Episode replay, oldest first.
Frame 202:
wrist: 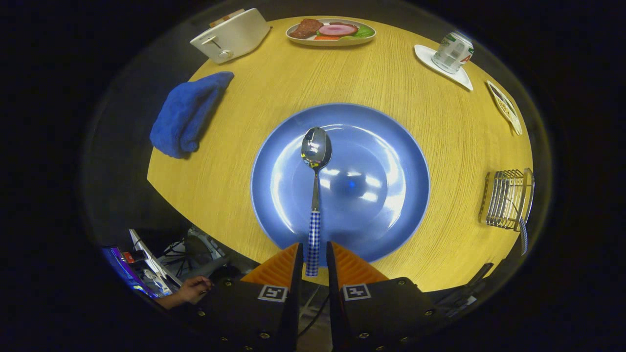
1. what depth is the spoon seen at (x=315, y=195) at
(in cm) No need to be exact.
About 18 cm.
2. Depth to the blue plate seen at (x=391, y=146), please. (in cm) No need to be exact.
About 17 cm.
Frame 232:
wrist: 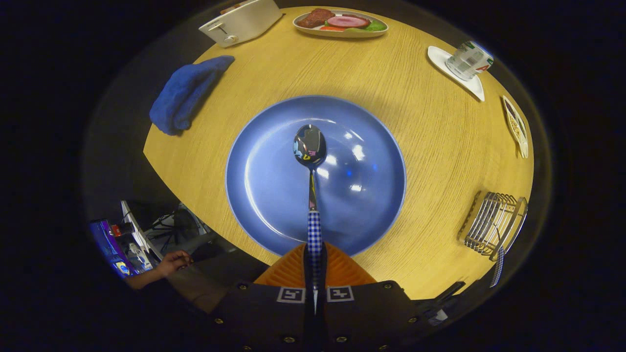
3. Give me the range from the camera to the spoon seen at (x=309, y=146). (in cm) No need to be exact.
About 16 cm.
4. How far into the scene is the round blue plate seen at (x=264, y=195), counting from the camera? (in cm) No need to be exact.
About 19 cm.
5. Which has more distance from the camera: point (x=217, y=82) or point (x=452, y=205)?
Point (x=217, y=82).
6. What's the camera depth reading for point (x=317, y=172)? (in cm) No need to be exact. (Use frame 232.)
About 18 cm.
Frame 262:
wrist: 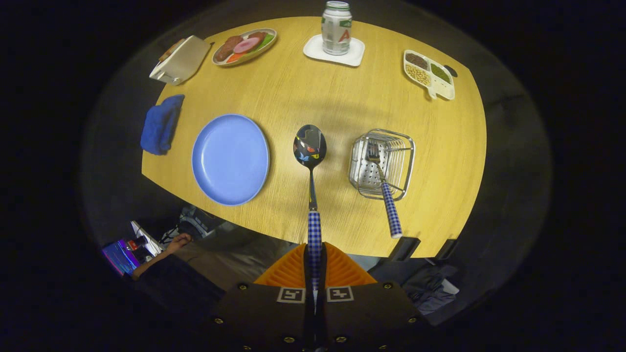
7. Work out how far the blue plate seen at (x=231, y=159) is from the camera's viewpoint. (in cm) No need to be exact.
About 30 cm.
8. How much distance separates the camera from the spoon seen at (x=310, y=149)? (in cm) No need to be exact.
About 17 cm.
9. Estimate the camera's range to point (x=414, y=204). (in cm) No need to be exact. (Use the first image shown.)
About 16 cm.
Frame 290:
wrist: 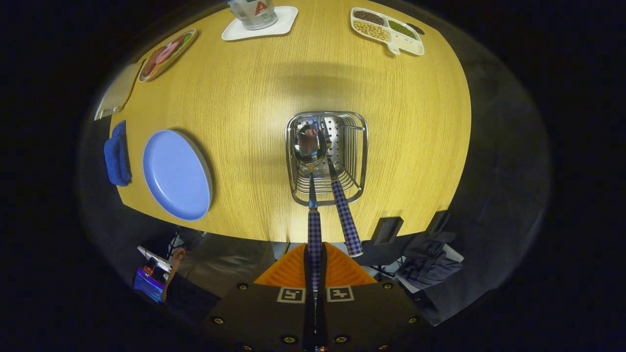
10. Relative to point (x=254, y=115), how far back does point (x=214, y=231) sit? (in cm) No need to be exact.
About 9 cm.
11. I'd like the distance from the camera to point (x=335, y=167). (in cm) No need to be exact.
About 25 cm.
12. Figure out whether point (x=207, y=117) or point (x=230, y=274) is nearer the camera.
Point (x=207, y=117).
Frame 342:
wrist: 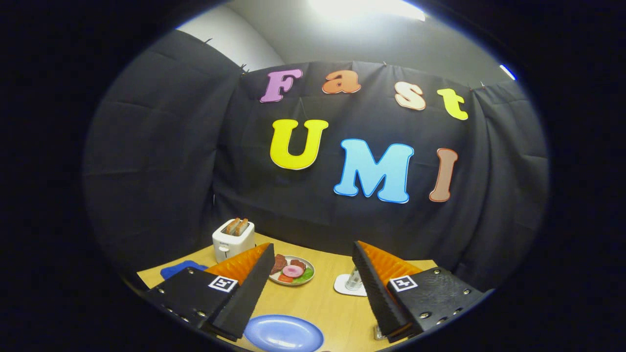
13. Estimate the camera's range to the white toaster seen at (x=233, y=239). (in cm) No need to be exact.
About 44 cm.
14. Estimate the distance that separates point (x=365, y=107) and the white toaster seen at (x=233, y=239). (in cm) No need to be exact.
About 84 cm.
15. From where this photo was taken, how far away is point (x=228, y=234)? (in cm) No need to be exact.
About 47 cm.
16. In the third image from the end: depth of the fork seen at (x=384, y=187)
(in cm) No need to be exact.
About 21 cm.
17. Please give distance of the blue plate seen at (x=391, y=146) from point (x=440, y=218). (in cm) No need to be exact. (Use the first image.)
About 13 cm.
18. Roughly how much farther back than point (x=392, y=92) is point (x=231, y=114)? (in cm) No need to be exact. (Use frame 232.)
About 3 cm.
